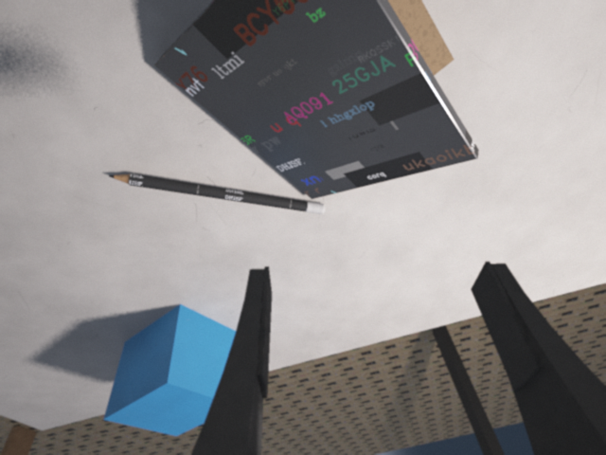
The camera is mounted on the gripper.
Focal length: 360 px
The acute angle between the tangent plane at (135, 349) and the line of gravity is 0°.
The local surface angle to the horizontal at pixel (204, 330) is 90°.
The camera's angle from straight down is 43°.
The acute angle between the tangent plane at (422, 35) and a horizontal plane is 0°.
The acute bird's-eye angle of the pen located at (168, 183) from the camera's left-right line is 16°.
